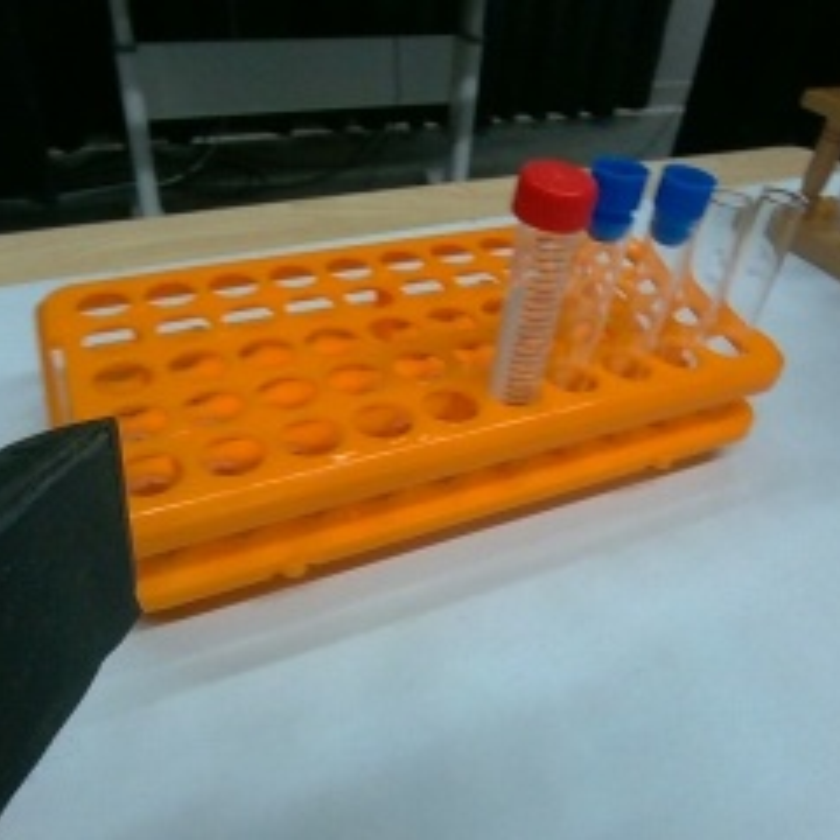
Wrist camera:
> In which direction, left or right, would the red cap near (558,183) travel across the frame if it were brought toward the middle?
left
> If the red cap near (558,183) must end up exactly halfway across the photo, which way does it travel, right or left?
left
